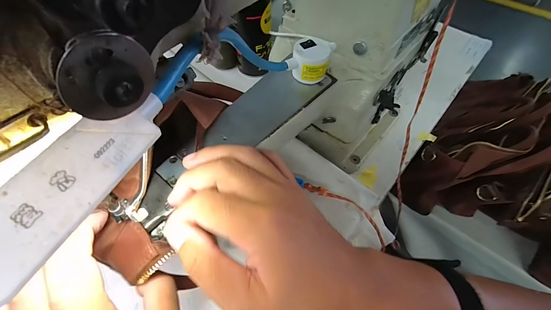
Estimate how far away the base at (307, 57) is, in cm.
27.0
